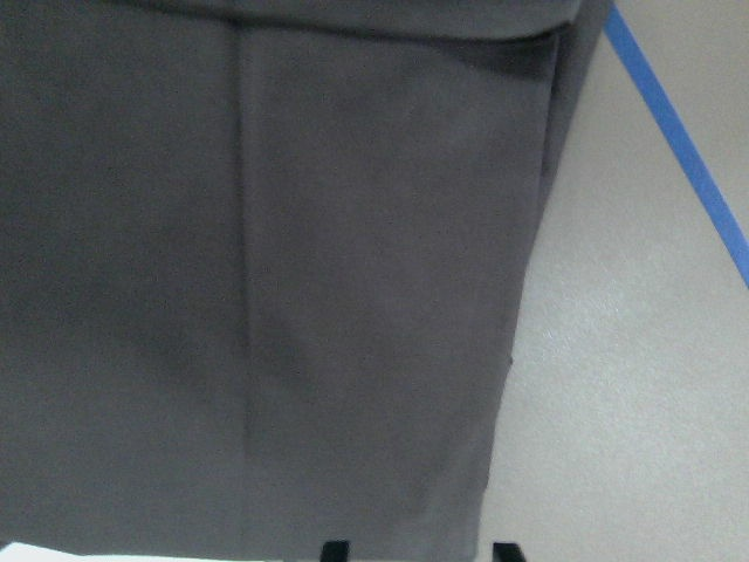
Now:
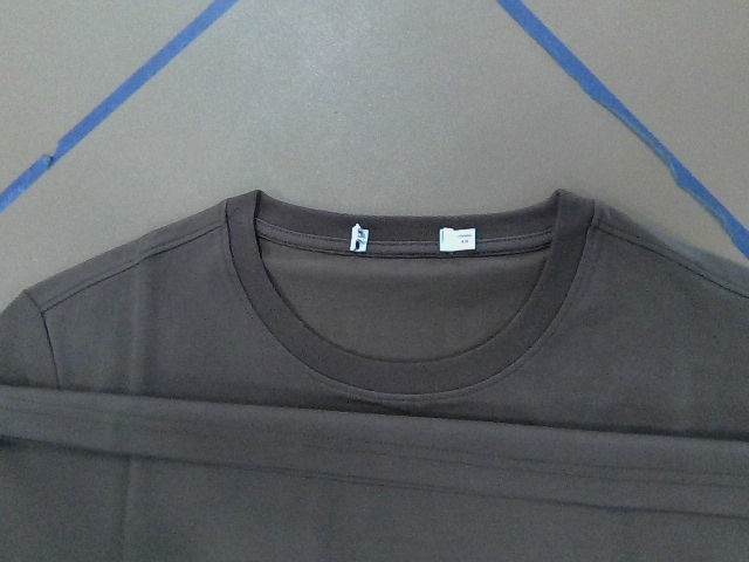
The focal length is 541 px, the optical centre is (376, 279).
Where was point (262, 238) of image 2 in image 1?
out of view
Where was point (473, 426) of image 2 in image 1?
out of view
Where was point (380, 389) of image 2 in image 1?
out of view
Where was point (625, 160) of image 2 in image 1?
out of view
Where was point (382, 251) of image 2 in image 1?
out of view
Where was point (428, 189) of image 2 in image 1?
out of view
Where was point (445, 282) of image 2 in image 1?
out of view
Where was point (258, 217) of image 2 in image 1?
out of view
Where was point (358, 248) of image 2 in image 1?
out of view
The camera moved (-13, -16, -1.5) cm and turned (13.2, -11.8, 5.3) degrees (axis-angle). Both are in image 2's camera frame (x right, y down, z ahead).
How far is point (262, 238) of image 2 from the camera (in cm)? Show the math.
Same point in image 1: out of view, so can't triangulate
Estimated depth ≈ 31.2 cm
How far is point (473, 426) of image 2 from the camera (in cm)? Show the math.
Same point in image 1: out of view, so can't triangulate
Estimated depth ≈ 28.3 cm
